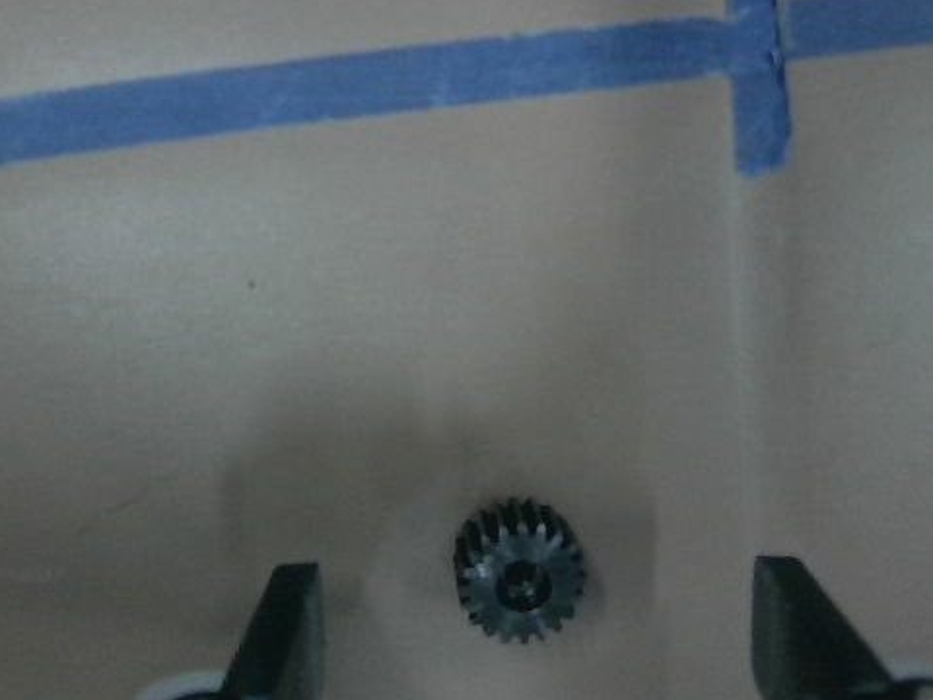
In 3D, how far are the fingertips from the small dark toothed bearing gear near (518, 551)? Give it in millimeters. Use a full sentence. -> Right now, the small dark toothed bearing gear near (518, 551) is 12 mm from the gripper tips.
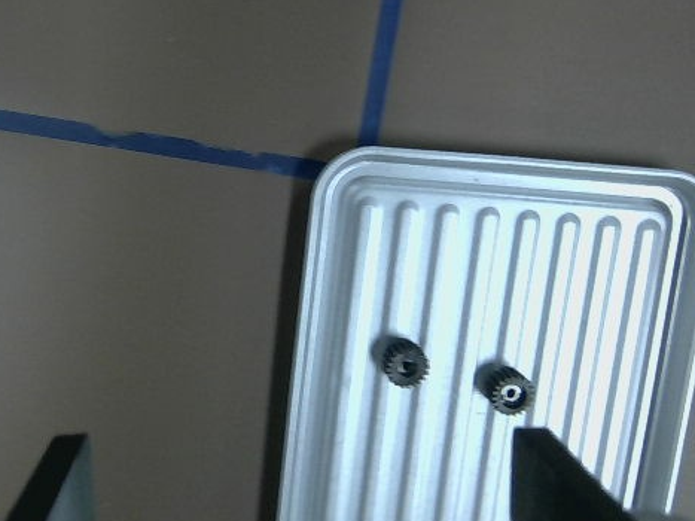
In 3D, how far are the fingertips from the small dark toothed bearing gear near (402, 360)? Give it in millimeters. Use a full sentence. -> Right now, the small dark toothed bearing gear near (402, 360) is 193 mm from the gripper tips.
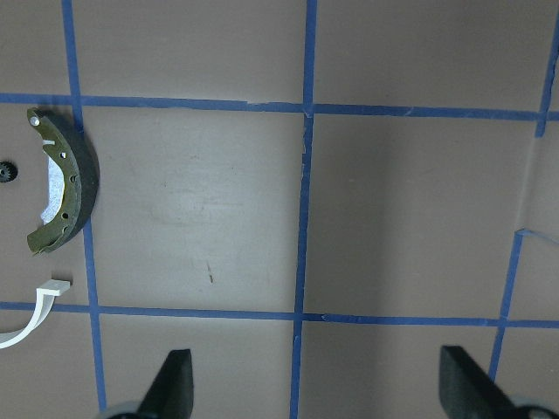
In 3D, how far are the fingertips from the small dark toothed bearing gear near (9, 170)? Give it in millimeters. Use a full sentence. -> Right now, the small dark toothed bearing gear near (9, 170) is 413 mm from the gripper tips.
